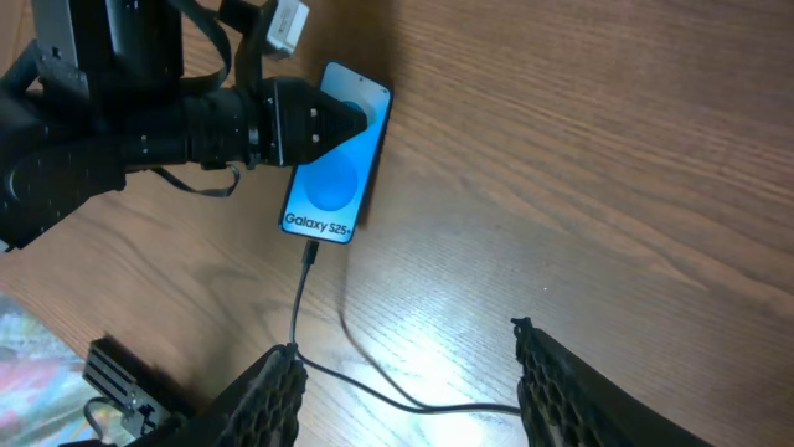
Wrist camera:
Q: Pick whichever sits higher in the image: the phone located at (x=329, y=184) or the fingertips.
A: The phone located at (x=329, y=184).
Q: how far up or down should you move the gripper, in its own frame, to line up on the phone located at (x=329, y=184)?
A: 5.2 centimetres down.
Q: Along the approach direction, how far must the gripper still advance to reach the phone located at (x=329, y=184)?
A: 27.9 centimetres.
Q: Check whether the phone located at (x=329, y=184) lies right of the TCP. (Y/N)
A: N.
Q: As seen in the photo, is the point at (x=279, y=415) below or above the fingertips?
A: Below.
